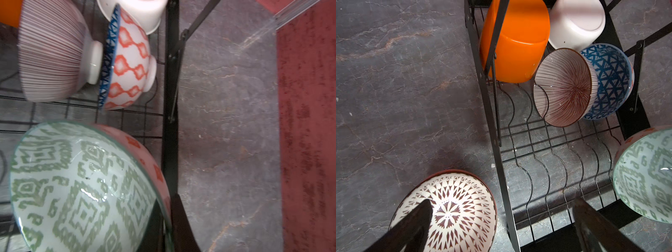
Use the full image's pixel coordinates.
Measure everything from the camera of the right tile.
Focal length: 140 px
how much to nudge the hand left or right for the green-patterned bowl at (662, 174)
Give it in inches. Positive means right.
+8.8
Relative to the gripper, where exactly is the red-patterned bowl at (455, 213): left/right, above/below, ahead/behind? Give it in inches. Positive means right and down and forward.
(-2.6, +4.2, +2.5)
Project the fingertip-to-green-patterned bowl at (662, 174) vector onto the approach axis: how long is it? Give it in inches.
3.4
